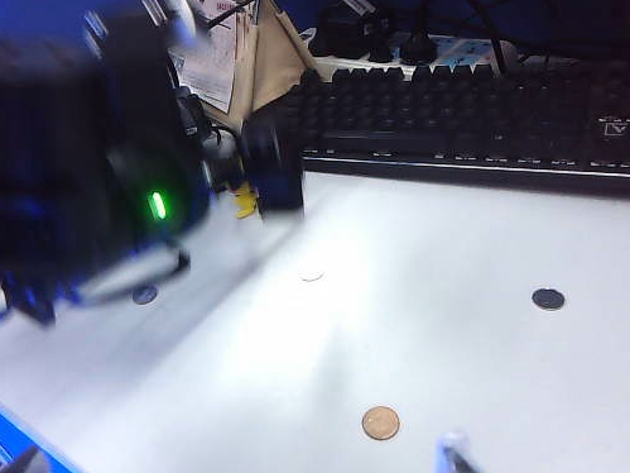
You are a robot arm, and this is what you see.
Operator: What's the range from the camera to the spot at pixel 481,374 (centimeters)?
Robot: 33.5 cm
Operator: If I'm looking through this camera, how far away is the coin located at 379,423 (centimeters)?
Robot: 32.0 cm
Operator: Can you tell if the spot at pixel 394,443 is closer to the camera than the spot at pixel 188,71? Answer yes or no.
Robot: Yes
